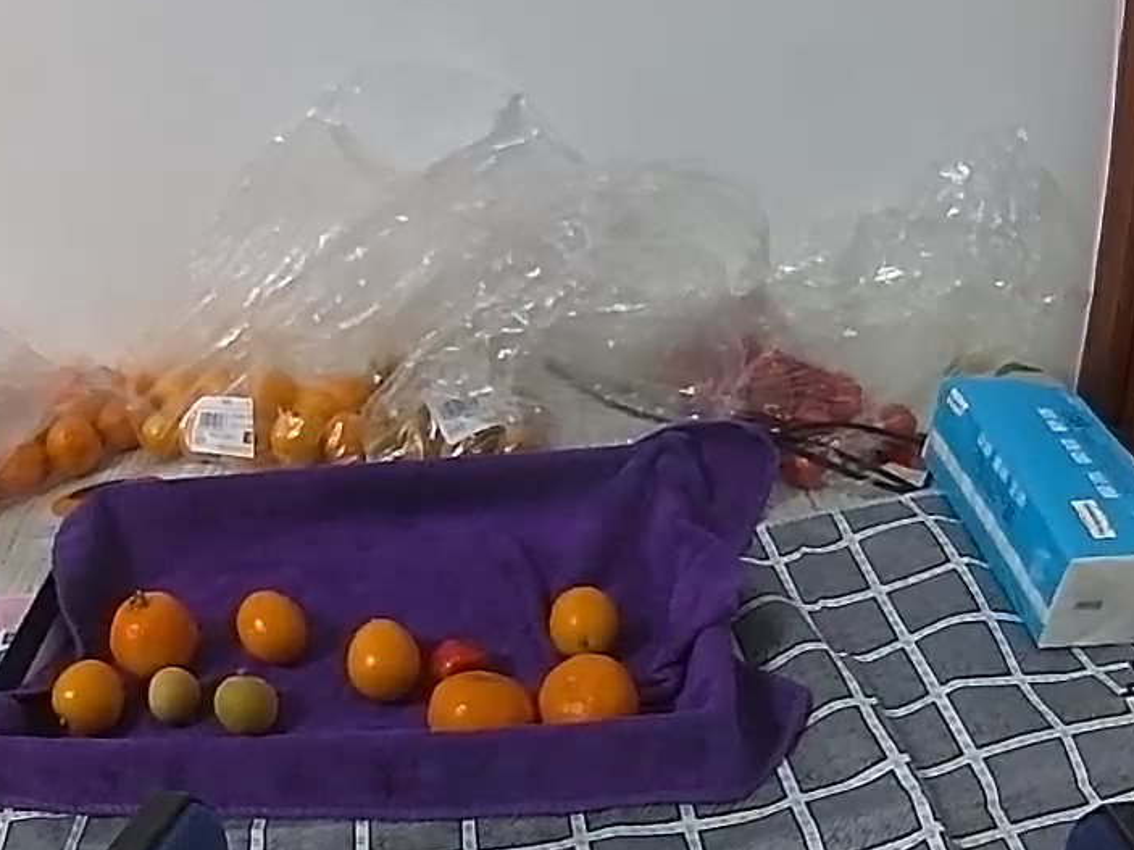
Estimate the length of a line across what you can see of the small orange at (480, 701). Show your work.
True size ≈ 4.0 cm
Endpoints: (429, 701), (531, 701)
Size in the image = 531 - 429 = 102 px
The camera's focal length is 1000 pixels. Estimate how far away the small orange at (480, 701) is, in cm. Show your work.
Distance from the camera = focal length × true size / size in the image = 1000 × 4.0 / 102 = 39.2 cm
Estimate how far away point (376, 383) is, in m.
0.61
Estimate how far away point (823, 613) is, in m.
0.47
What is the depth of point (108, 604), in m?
0.46
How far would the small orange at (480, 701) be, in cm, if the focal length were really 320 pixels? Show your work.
Distance from the camera = focal length × true size / size in the image = 320 × 4.0 / 102 = 12.5 cm
